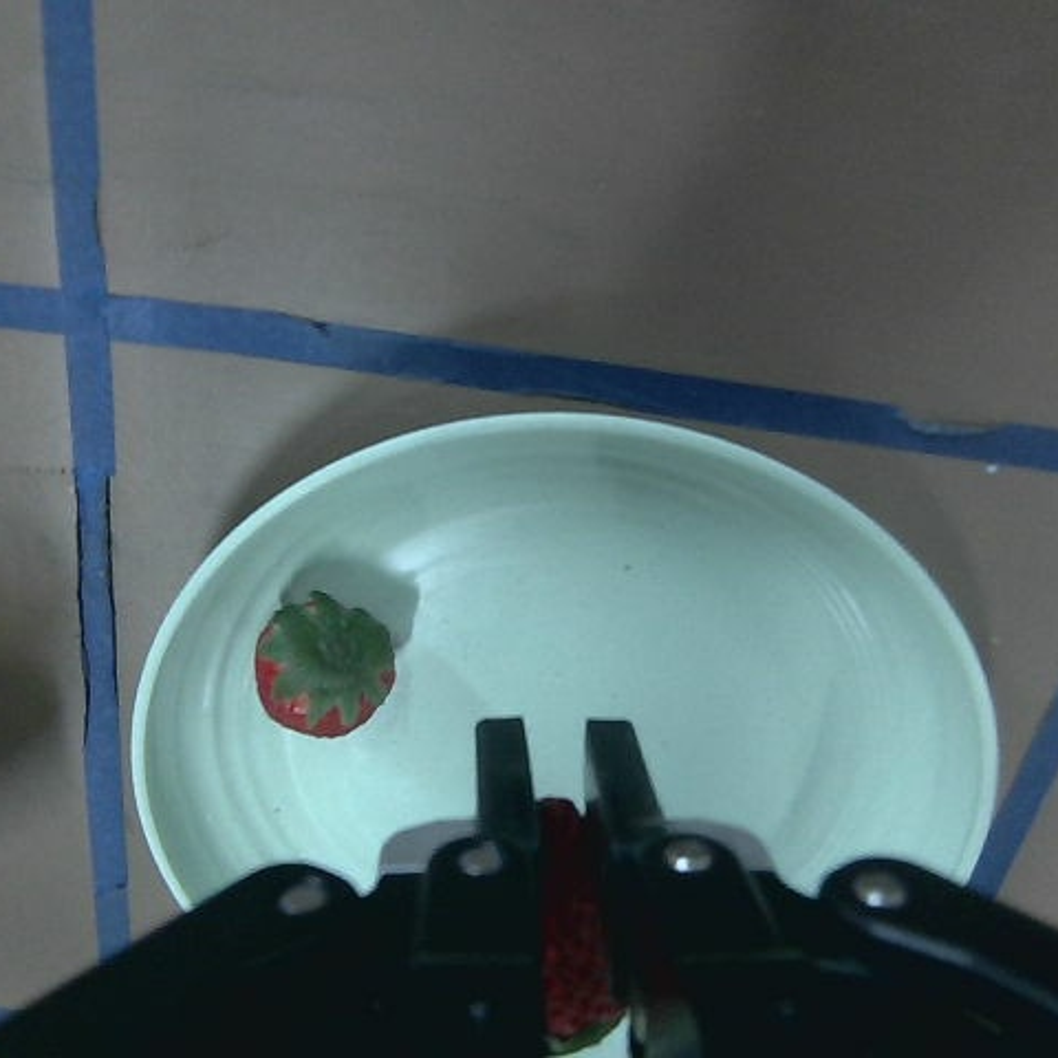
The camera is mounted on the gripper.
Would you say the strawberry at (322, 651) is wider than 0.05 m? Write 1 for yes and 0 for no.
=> 0
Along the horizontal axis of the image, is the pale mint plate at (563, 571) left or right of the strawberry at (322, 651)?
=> Right.
